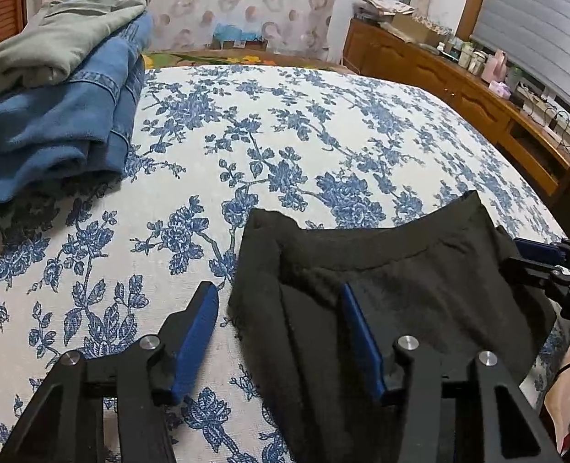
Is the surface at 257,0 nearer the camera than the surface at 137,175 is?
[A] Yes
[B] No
[B] No
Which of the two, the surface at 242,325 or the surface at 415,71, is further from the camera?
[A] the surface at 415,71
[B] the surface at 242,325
[A] the surface at 415,71
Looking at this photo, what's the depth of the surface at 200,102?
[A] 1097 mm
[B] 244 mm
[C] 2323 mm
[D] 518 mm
[B] 244 mm
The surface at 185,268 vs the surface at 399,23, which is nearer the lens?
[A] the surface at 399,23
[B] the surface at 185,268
[B] the surface at 185,268
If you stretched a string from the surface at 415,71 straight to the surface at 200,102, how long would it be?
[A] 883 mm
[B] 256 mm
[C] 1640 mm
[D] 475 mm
[C] 1640 mm
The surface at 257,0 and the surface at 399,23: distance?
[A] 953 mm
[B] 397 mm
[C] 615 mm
[A] 953 mm
